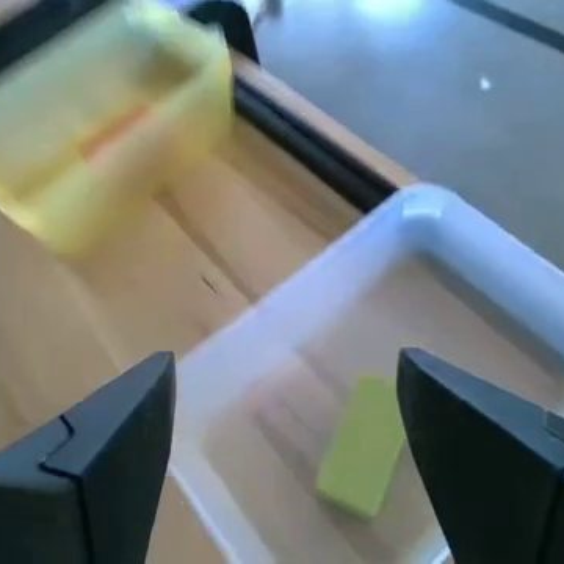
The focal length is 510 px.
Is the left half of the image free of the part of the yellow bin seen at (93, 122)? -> no
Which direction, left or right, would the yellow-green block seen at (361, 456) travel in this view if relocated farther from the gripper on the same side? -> right
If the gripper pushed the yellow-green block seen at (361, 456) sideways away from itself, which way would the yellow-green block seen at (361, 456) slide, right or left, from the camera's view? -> right
